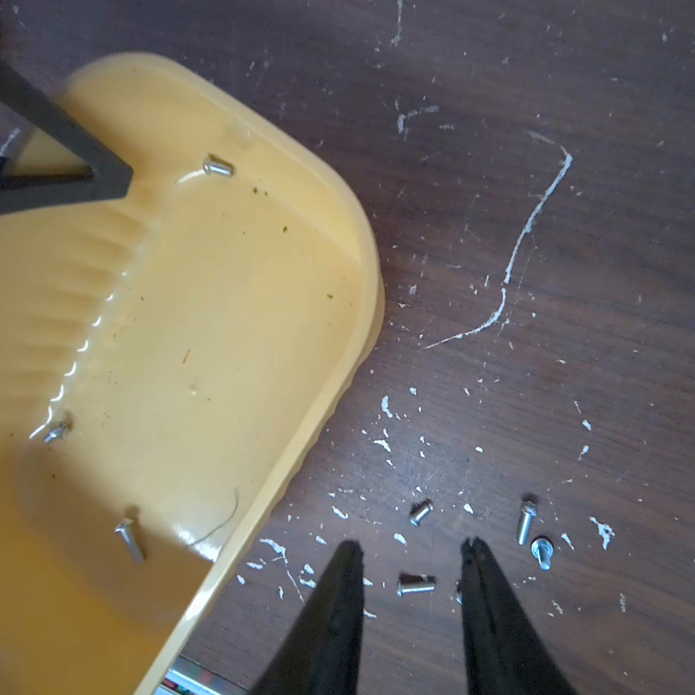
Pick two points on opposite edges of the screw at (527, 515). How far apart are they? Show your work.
Actual span ≈ 2.6 cm
Edge pixels: (524, 544), (530, 499)
Span in the image = sqrt((530 - 524)^2 + (544 - 499)^2) = 45 px
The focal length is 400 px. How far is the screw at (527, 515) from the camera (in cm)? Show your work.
Depth = focal length * actual span / span in the image = 400 * 2.6 / 45 = 23.1 cm
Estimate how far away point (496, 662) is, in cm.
6.7
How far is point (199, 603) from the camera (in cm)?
15.1
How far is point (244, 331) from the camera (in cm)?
23.0
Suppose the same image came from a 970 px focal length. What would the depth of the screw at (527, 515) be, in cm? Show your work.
Depth = focal length * actual span / span in the image = 970 * 2.6 / 45 = 56.0 cm
